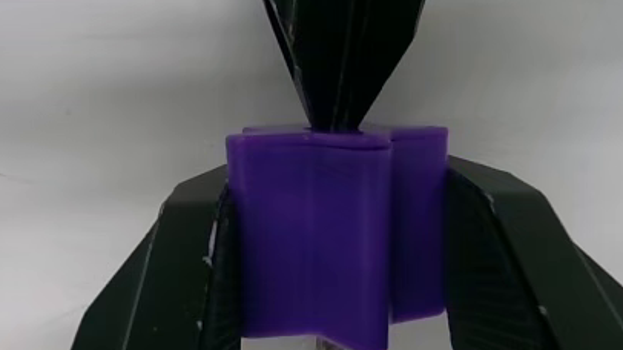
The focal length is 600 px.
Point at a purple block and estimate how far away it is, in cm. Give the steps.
Location: (338, 238)
Endpoints: (337, 132), (337, 346)
Size in pixels = 346 − 132 = 214 px
True size ≈ 3.0 cm
Depth = focal length × true size ÷ size in pixels = 600 × 3.0 ÷ 214 = 8.4 cm
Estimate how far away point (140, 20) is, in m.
0.105
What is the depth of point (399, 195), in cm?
8.5
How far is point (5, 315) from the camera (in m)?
0.105
